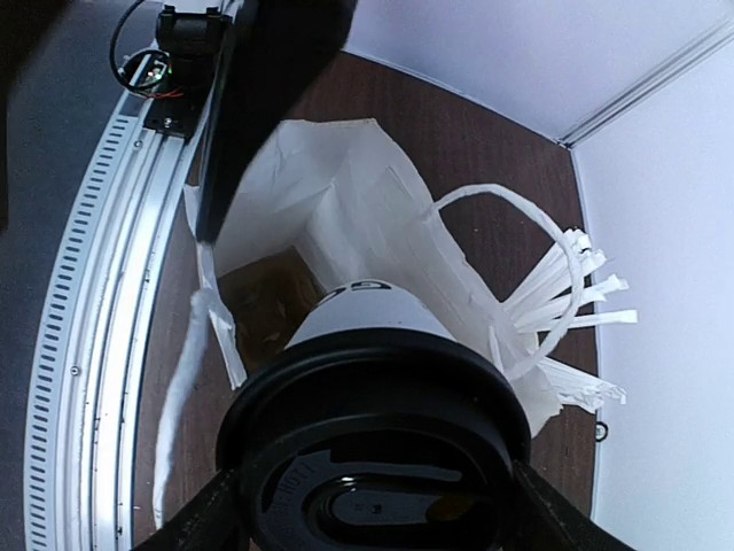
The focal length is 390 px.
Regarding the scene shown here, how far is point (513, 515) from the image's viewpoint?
0.084 m

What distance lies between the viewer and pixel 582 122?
77.2 cm

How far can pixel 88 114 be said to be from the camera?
368 millimetres

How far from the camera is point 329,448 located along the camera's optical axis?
0.076 m

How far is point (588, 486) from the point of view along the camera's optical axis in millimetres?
540

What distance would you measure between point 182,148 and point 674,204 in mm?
775

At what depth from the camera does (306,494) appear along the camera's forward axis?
7.9 centimetres

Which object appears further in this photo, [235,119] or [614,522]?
[614,522]

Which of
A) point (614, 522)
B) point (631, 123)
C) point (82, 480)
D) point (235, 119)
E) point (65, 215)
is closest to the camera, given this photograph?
point (235, 119)

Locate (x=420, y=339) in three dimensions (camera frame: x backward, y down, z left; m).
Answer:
(-0.086, 0.015, -0.011)

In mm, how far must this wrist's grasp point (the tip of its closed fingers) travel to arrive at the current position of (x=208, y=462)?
339

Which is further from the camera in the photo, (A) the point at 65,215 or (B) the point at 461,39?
(B) the point at 461,39

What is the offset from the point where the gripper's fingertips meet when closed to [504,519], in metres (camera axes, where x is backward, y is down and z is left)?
(0.012, 0.007, -0.031)

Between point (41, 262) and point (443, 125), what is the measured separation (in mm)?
586

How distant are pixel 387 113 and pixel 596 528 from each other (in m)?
0.567

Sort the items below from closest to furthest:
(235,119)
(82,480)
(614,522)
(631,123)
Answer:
1. (235,119)
2. (82,480)
3. (614,522)
4. (631,123)

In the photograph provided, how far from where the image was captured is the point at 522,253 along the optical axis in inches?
22.96

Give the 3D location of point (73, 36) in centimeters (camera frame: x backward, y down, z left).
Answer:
(-37.1, -34.1, 43.1)

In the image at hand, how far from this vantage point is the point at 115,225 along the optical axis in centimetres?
36.2

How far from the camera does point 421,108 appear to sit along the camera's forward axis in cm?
57.3

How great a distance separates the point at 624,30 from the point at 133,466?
0.974 metres

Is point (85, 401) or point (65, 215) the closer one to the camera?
point (85, 401)

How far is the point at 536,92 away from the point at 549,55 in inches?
4.19

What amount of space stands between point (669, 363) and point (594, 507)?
11.66 inches

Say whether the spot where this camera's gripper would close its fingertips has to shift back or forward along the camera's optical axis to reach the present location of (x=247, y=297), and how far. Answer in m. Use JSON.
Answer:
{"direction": "forward", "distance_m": 0.292}

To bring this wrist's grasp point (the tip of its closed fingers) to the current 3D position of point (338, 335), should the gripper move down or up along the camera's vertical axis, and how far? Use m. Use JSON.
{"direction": "up", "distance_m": 0.040}

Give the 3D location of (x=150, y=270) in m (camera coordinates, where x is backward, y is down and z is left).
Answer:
(-0.370, -0.003, 0.237)
